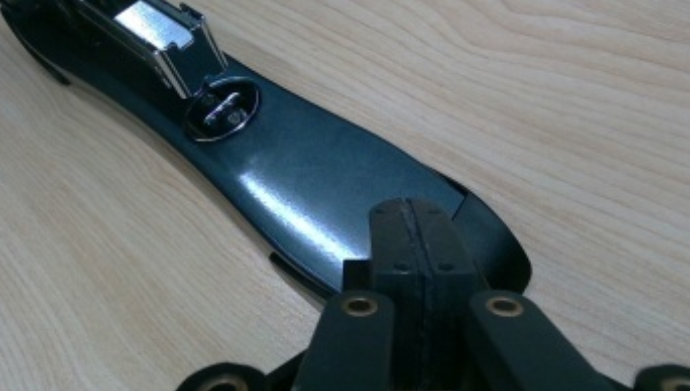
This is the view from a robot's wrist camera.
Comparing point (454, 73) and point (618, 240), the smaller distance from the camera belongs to point (618, 240).
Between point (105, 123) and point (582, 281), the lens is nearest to point (582, 281).
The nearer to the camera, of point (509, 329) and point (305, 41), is point (509, 329).
